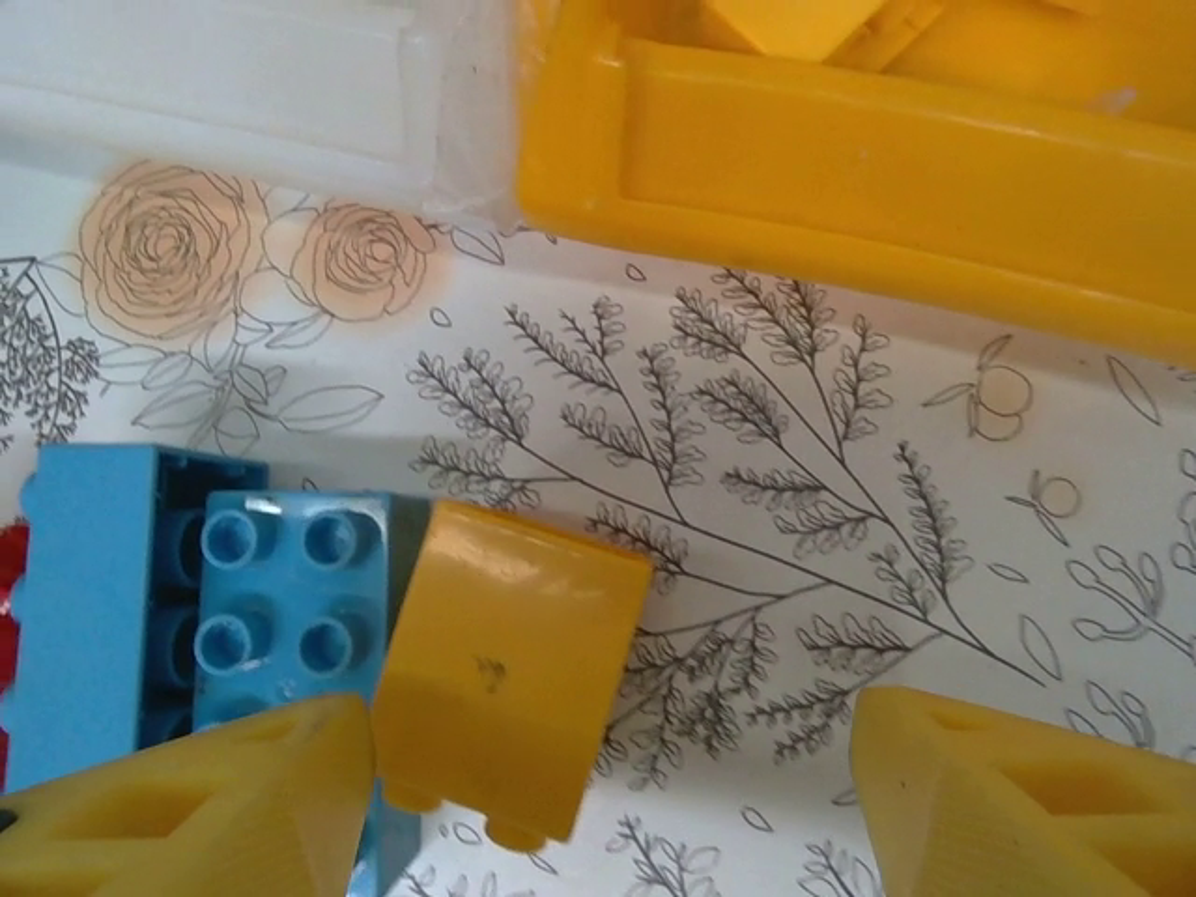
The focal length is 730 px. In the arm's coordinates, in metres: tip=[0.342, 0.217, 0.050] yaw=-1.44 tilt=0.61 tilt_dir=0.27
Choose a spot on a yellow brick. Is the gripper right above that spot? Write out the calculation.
Yellow brick: pixel (509, 673)
Spot straight below the gripper: (614, 722)
Gap right in the image ~ -0.014 m
Gap up in the image ~ 0.007 m
Image right, in the arm's axes = (cos(yaw), sin(yaw)) = (cos(-1.44), sin(-1.44)) = (0.130, -0.991)
Image up, in the arm's axes = (-sin(yaw), cos(yaw)) = (0.991, 0.130)
Move = gap right * image right + gap up * image up = -0.014 * (0.130, -0.991) + 0.007 * (0.991, 0.130) = (0.005, 0.015) m
Target = tip + move = (0.342, 0.217) + (0.005, 0.015) = (0.347, 0.232) m
Length of the move = sqrt(0.005**2 + 0.015**2) = 0.016 m
Lined up (within 0.02 m)? 0.016 < 0.02, so yes
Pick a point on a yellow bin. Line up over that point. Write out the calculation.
Yellow bin: pixel (841, 169)
Spot straight below the gripper: (614, 722)
Gap right in the image ~ 0.031 m
Gap up in the image ~ 0.070 m
Image right, in the arm's axes = (cos(yaw), sin(yaw)) = (cos(-1.44), sin(-1.44)) = (0.130, -0.991)
Image up, in the arm's axes = (-sin(yaw), cos(yaw)) = (0.991, 0.130)
Move = gap right * image right + gap up * image up = 0.031 * (0.130, -0.991) + 0.070 * (0.991, 0.130) = (0.073, -0.022) m
Target = tip + move = (0.342, 0.217) + (0.073, -0.022) = (0.415, 0.195) m
Length of the move = sqrt(0.073**2 + (-0.022)**2) = 0.076 m
Already lined up (within 0.02 m)? 0.076 >= 0.02, so no
